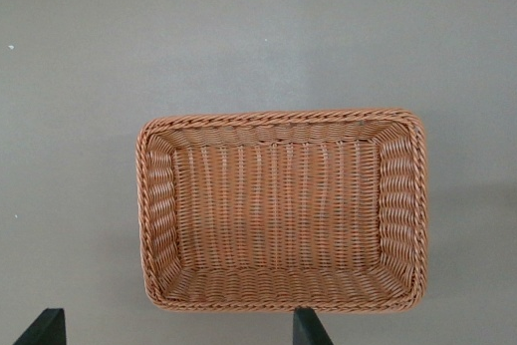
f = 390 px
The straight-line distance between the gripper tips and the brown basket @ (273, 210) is 0.368 m.
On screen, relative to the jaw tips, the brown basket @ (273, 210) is higher.
